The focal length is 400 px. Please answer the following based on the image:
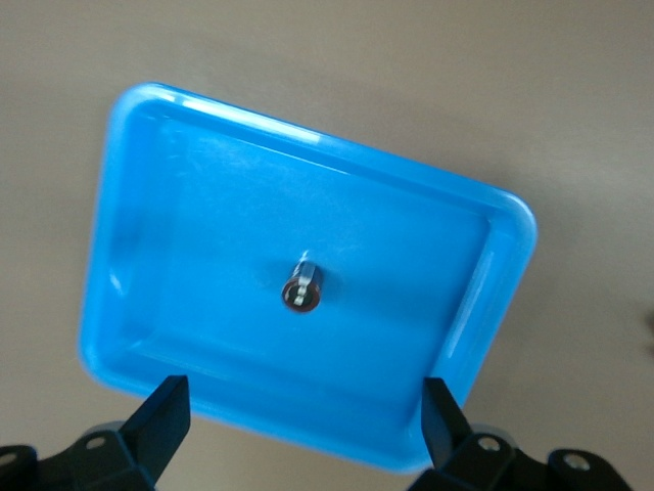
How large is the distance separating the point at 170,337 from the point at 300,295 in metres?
0.15

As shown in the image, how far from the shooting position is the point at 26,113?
0.32 m

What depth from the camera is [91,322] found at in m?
0.34

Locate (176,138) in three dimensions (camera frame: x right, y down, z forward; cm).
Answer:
(-12.5, -9.0, 32.1)

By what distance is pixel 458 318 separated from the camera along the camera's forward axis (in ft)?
1.13

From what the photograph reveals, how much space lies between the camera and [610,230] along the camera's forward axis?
323 millimetres

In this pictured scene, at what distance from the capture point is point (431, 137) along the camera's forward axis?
1.022 ft

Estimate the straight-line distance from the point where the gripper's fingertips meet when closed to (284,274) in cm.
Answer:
18.8

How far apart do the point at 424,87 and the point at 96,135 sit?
26.7 centimetres

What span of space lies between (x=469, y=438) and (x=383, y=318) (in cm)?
24.4

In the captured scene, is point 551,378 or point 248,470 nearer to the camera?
point 551,378

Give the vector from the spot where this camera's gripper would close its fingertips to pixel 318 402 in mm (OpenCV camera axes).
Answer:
(-1, 82, 210)

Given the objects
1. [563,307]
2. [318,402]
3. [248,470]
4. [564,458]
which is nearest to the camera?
[564,458]

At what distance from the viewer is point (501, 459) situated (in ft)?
0.32

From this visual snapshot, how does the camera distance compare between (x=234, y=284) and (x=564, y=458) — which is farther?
(x=234, y=284)

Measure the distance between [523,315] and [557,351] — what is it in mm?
48

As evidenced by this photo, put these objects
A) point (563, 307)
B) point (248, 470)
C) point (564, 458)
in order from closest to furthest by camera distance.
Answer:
point (564, 458), point (563, 307), point (248, 470)

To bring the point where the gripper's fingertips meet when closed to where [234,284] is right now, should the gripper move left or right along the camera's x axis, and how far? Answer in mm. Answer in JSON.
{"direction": "left", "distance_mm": 74}

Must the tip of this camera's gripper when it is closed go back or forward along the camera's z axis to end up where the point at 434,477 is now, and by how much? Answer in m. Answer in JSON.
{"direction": "back", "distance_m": 0.079}

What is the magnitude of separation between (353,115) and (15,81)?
272 mm

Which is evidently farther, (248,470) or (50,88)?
(248,470)

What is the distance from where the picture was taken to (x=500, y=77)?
11.73 inches

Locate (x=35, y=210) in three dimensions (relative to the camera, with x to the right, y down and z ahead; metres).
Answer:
(-0.257, -0.035, 0.342)

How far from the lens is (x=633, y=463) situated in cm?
37.7

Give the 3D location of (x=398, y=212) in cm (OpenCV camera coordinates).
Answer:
(5.6, -3.1, 32.7)

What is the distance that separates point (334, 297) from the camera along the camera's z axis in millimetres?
349

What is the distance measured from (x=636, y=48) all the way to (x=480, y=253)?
0.604 feet
